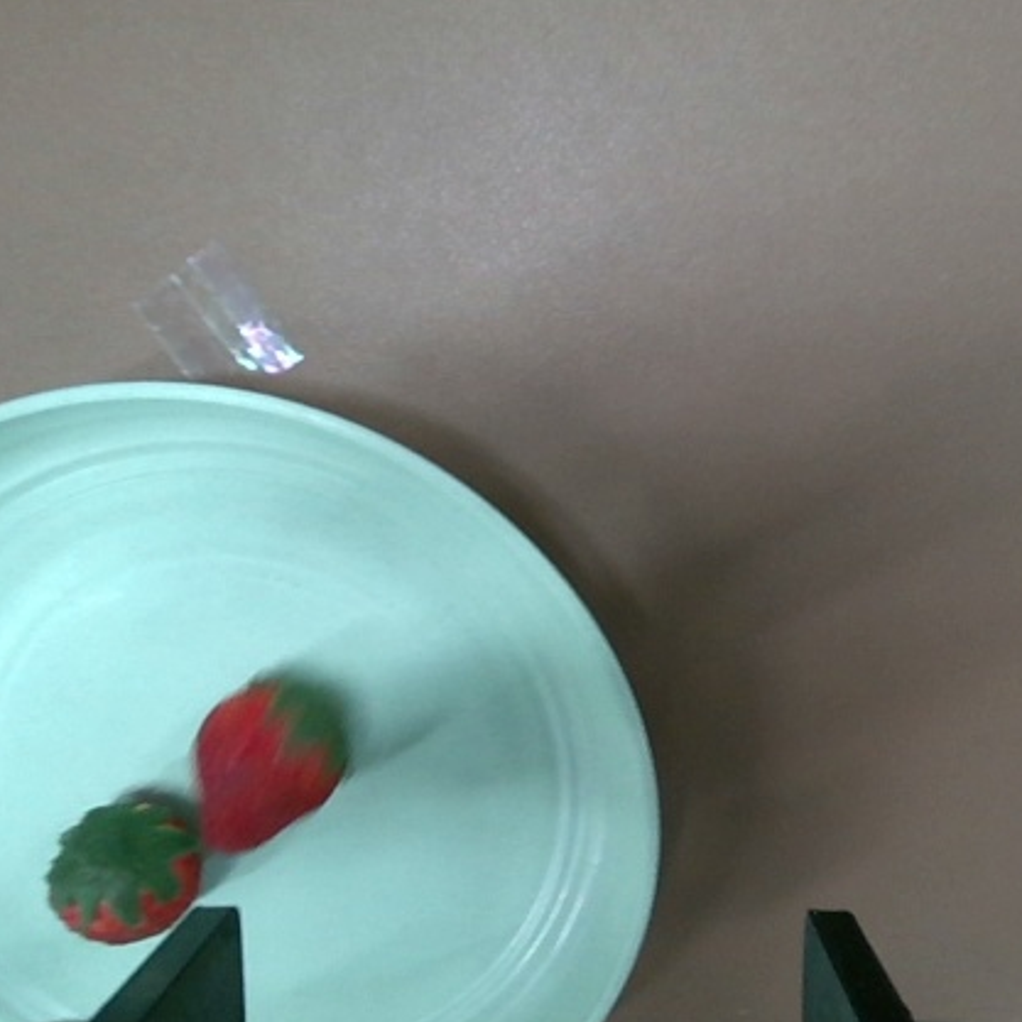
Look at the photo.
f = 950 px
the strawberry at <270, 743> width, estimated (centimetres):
3.3
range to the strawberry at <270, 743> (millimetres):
209
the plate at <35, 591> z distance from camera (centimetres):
21.0
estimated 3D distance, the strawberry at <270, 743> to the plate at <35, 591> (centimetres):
6.3
